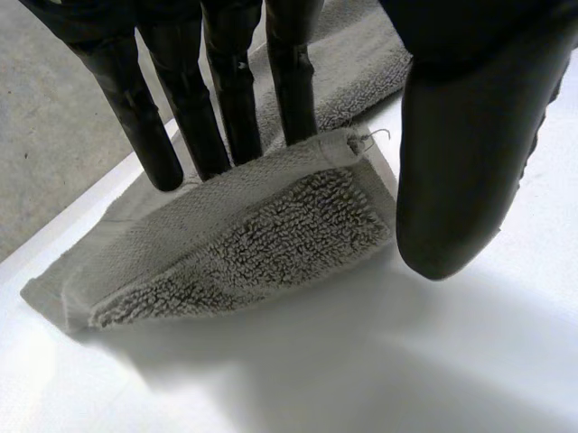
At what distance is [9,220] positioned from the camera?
56.6 cm

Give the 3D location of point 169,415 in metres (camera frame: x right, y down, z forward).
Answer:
(-0.087, 0.141, 0.253)

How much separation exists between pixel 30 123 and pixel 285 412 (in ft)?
1.983

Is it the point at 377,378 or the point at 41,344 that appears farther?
the point at 41,344

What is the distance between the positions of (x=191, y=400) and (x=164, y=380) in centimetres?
3.3

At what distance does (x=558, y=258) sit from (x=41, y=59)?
72.1 centimetres

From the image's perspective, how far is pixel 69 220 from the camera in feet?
1.826

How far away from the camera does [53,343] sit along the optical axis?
0.351m

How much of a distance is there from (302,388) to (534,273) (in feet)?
0.560

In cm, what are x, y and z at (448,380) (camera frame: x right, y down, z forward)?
(9.3, 9.4, 20.6)

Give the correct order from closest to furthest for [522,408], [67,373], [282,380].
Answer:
[522,408] < [282,380] < [67,373]

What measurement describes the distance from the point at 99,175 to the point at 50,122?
0.112 m

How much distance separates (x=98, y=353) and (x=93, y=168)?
16.42 inches

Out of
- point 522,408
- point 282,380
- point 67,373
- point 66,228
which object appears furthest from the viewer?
point 66,228

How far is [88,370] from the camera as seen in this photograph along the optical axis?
1.013ft

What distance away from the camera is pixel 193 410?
0.248 meters

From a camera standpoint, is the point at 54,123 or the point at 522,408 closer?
the point at 522,408

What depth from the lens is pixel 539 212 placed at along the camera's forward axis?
26.0 centimetres

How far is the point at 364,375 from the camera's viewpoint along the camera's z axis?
0.732 ft

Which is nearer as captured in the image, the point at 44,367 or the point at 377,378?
the point at 377,378

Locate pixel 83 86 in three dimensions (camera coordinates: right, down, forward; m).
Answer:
(-0.354, -0.229, 0.603)

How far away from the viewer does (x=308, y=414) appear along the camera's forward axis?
0.219m

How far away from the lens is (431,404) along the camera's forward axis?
0.200 m
